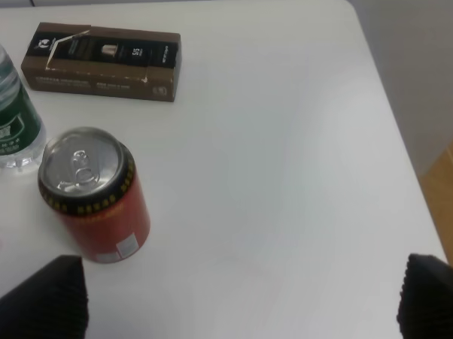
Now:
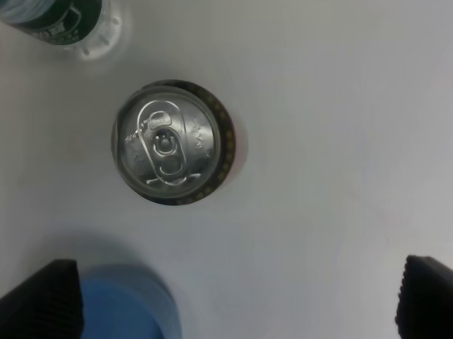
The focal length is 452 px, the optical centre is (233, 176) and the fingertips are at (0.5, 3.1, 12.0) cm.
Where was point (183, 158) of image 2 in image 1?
[95, 170]
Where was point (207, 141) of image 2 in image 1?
[113, 161]
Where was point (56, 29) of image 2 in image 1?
[3, 131]
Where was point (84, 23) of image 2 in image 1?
[25, 136]
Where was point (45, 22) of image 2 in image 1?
out of view
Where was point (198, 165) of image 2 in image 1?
[104, 175]
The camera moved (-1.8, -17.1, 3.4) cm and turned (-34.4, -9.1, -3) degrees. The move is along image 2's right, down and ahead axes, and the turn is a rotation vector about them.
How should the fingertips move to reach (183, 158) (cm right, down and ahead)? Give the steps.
Same point in image 1: (95, 170)
Lens distortion: small
Without the rotation = (95, 170) rotated by (34.4, 9.1, 3) degrees = (160, -143)
Shift in y = -143 - 158 = -301 px
Pixels from centre = -143 - 176 = -319 px
Depth = (focal length × move down - pixels from centre × move ahead) / shift = (452 × (-17.1) - (-319) × 3.4) / (-301) = (-7729.2 - (-1084.6)) / (-301) = -6644.6 / (-301) = 22.1 cm
Right of the camera = (x - centre x) × depth / focal length = (183 - 233) × 22.1 / 452 = -2.4 cm
Down from the camera = (y - centre y) × depth / focal length = (158 - 176) × 22.1 / 452 = -0.9 cm
From the fingertips = (right, down, depth) - fingertips = (-2.4, -0.9, 22.1) - (0.5, 3.1, 12.0) = (-2.9, -4.0, 10.1) cm
Would closing now pinch that exact spot? no
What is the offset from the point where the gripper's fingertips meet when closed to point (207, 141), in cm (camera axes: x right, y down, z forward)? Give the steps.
Same point in image 1: (113, 161)
Lens distortion: small
Without the rotation = (113, 161) rotated by (34.4, 9.1, 3) degrees = (180, -157)
Shift in y = -157 - 141 = -298 px
Pixels from centre = -157 - 176 = -333 px
Depth = (focal length × move down - pixels from centre × move ahead) / shift = (452 × (-17.1) - (-333) × 3.4) / (-298) = (-7729.2 - (-1132.2)) / (-298) = -6597 / (-298) = 22.1 cm
Right of the camera = (x - centre x) × depth / focal length = (207 - 233) × 22.1 / 452 = -1.3 cm
Down from the camera = (y - centre y) × depth / focal length = (141 - 176) × 22.1 / 452 = -1.7 cm
From the fingertips = (right, down, depth) - fingertips = (-1.3, -1.7, 22.1) - (0.5, 3.1, 12.0) = (-1.8, -4.8, 10.1) cm
Would closing now pinch that exact spot? no
